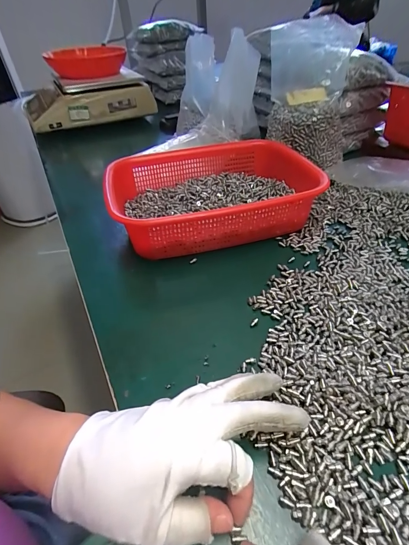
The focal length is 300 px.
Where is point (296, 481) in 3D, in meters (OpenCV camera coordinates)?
(0.063, 0.142, 0.204)

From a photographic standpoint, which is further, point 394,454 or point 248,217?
point 248,217

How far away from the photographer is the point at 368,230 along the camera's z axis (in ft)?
1.382

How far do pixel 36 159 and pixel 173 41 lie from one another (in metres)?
1.260

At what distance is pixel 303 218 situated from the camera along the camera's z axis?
0.416m

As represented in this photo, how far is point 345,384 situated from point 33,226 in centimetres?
224.0

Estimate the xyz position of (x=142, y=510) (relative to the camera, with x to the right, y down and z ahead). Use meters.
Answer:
(-0.034, 0.131, 0.166)

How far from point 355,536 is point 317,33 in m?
0.618

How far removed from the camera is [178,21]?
1.202 metres

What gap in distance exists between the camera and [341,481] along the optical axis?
0.202m

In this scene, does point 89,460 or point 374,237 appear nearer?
point 89,460

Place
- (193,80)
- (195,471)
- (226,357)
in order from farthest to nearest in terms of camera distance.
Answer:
(193,80) → (226,357) → (195,471)

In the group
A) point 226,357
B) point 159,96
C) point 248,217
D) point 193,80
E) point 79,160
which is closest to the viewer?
point 226,357

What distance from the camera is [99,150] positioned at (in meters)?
0.887

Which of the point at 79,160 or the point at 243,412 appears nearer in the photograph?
the point at 243,412

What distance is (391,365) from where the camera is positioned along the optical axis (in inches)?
10.30

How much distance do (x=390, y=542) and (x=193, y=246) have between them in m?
0.311

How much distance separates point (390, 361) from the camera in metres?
0.265

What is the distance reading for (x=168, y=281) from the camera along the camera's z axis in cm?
41.1

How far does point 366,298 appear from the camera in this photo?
324 mm

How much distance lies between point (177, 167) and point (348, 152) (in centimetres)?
36.4

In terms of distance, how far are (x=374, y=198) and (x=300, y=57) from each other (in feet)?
0.919

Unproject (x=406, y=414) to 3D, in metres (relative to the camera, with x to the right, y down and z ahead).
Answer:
(0.154, 0.108, 0.228)
